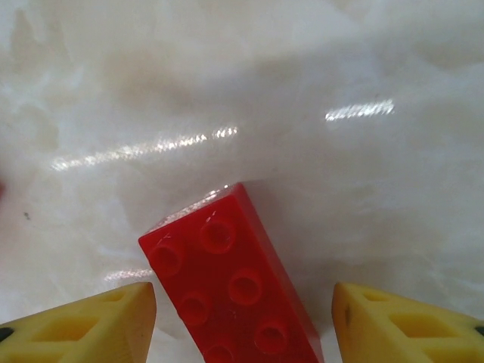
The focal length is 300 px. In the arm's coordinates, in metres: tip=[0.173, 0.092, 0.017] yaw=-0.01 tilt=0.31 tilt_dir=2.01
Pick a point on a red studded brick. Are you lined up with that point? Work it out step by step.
Red studded brick: pixel (231, 290)
Where the gripper would land: (244, 297)
Gap right in the image ≈ -0.002 m
Gap up in the image ≈ 0.008 m
Image right, in the arm's axes = (cos(yaw), sin(yaw)) = (cos(-0.01), sin(-0.01)) = (1.000, -0.010)
Image up, in the arm's axes = (-sin(yaw), cos(yaw)) = (0.010, 1.000)
Move = gap right · image right + gap up · image up = -0.002 · (1.000, -0.010) + 0.008 · (0.010, 1.000) = (-0.002, 0.008) m
Target = tip + move = (0.173, 0.092) + (-0.002, 0.008) = (0.171, 0.100) m
Length of the move = √((-0.002)² + 0.008²) = 0.008 m
Lined up (within 0.02 m)? 0.008 < 0.02, so yes
